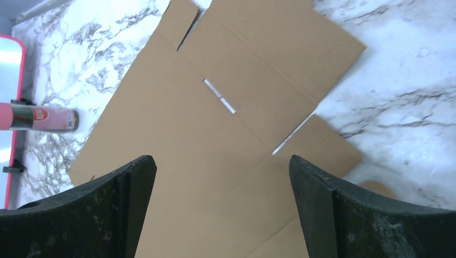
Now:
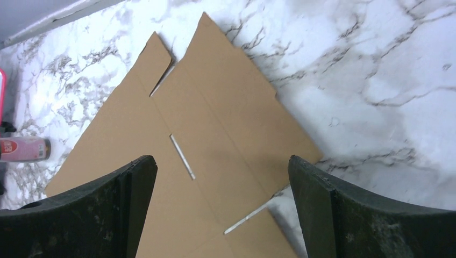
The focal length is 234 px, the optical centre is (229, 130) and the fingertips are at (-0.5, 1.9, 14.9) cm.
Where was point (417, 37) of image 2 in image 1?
out of view
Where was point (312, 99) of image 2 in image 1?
[397, 32]
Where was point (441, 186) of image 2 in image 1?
out of view
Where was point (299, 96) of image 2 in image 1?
[379, 31]
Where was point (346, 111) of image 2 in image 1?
[438, 39]
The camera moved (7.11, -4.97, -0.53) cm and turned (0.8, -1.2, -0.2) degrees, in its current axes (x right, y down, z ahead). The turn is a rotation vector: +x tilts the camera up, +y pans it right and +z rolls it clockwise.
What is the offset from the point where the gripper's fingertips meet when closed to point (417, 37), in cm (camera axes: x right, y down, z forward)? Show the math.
Same point in image 1: out of view, so can't triangulate
Depth by eye ≈ 15.3 cm
Right of the camera ≈ 12.5 cm
Down from the camera ≈ -6.2 cm
Offset = (right, down, depth) − fingertips = (12.5, -6.2, 15.3) − (-0.5, 1.9, 14.9) = (13.0, -8.1, 0.4) cm
Would the fingertips close on that exact spot? no
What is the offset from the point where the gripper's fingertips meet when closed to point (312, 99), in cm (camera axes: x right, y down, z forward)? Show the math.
Same point in image 1: (397, 32)
Lens distortion: small
With the camera's turn undone = (397, 32) rotated by (-0.8, 1.2, 0.2) degrees = (404, 35)
Shift in x = 404 − 312 = 92 px
Pixels from centre = 404 − 229 = 175 px
Depth = (focal length × move right − pixels from centre × move ahead) ÷ shift = (234 × 7.11 − 175 × (-0.53)) ÷ 92 = (1663.74 − (-92.75)) ÷ 92 = 1756.49 ÷ 92 = 19.1 cm
Right of the camera = (x − centre x) × depth ÷ focal length = (312 − 229) × 19.1 ÷ 234 = 6.8 cm
Down from the camera = (y − centre y) × depth ÷ focal length = (99 − 130) × 19.1 ÷ 234 = -2.5 cm
Offset = (right, down, depth) − fingertips = (6.8, -2.5, 19.1) − (-0.5, 1.9, 14.9) = (7.3, -4.4, 4.2) cm
Would the fingertips close on that exact spot? no
